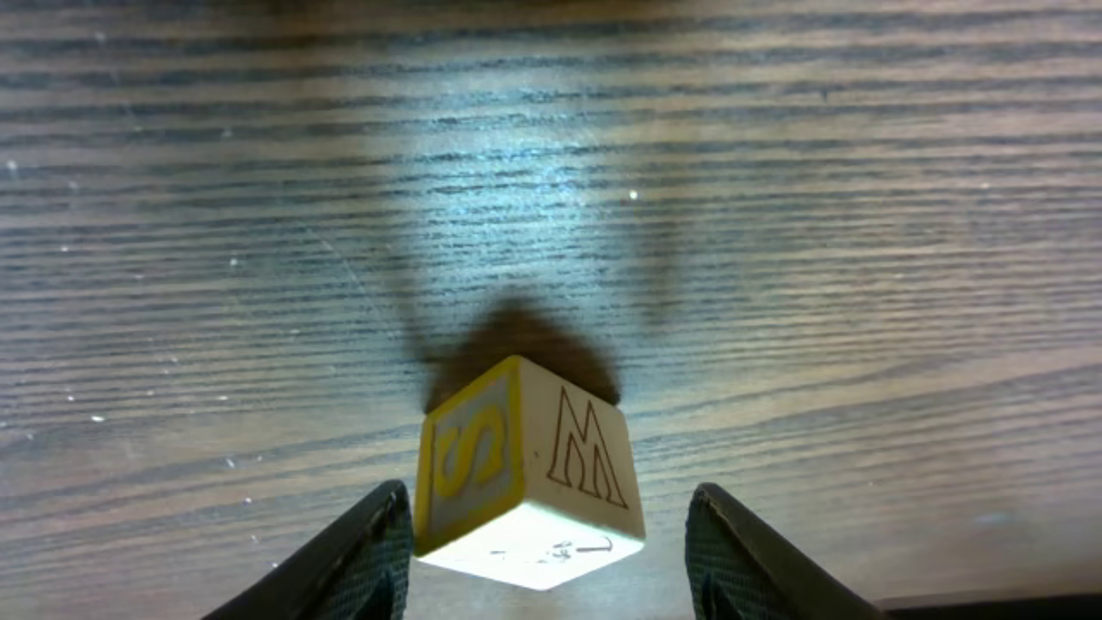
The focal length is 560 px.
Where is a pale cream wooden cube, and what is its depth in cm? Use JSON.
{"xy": [526, 508], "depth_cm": 8.4}
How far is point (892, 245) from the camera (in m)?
0.091
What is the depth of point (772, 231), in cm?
8.7
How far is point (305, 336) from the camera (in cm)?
9.6
